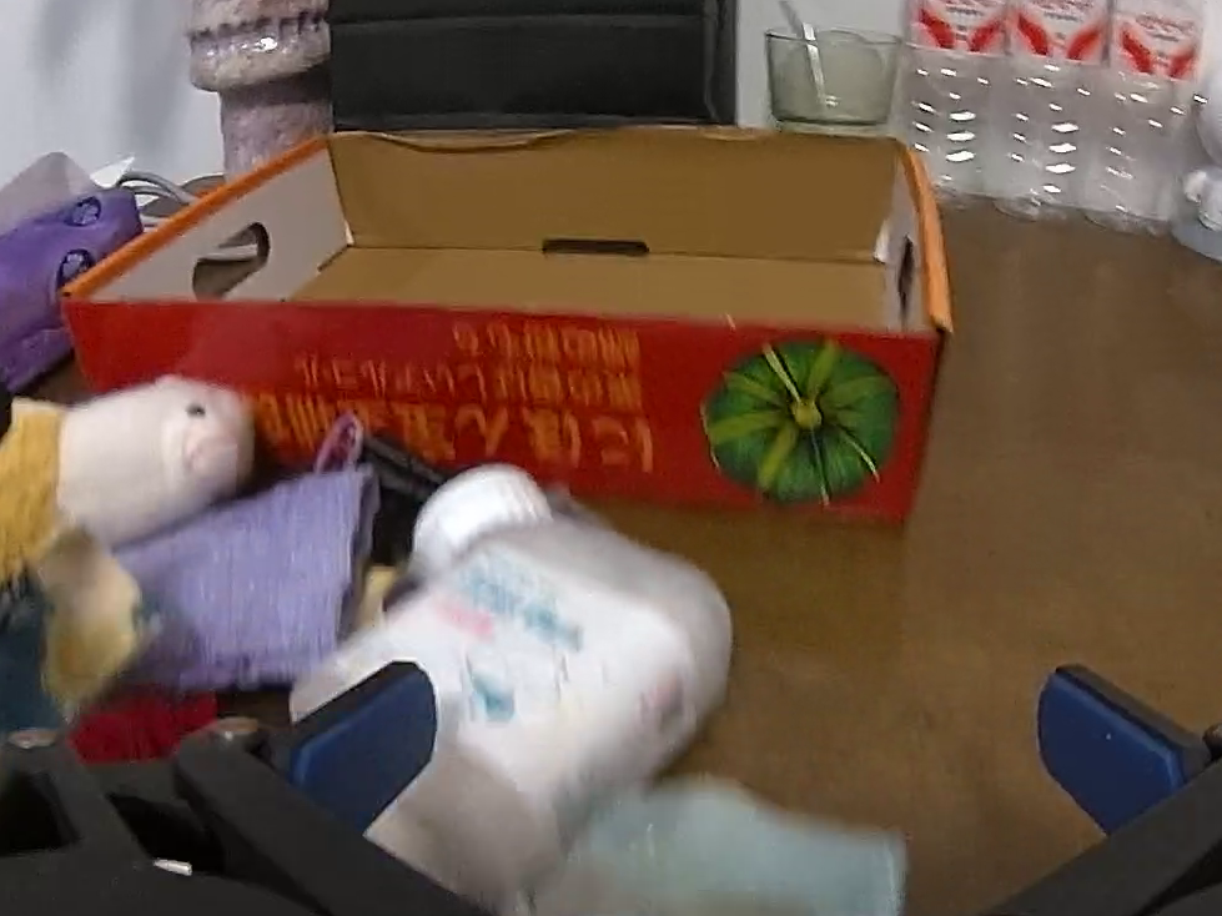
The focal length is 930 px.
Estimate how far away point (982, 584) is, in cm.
27.3
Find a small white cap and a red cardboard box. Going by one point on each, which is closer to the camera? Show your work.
Small white cap: at (483, 502), depth ≈ 24.2 cm
Red cardboard box: at (622, 248), depth ≈ 48.9 cm
Comparison: 24.2 < 48.9
Closer to the camera: small white cap
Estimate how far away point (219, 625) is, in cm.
21.2
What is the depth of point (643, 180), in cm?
46.5
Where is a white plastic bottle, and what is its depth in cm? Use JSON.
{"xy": [955, 11], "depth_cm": 50.0}
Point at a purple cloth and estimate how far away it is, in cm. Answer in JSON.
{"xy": [247, 592], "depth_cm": 22.3}
